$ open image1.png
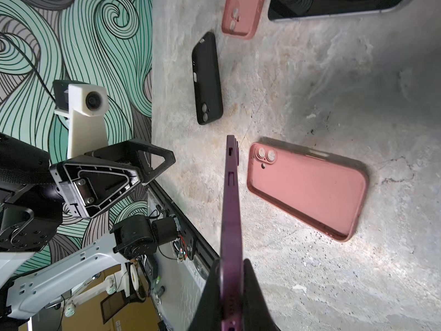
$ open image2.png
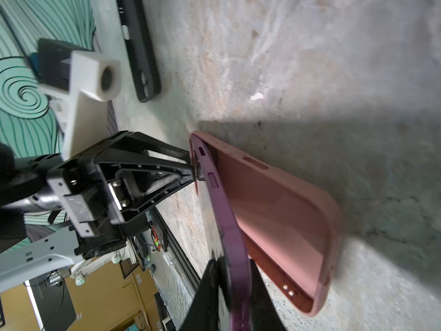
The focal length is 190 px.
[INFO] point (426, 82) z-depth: 5.7 cm.
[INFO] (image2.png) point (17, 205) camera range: 19.8 cm.
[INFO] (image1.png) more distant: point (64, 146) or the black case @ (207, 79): Point (64, 146).
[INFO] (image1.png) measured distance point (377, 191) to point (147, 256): 81.7 cm.
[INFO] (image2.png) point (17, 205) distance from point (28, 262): 22.9 cm.
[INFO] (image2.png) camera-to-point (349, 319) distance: 10.3 cm.
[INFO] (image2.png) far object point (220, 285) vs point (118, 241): Point (118, 241).
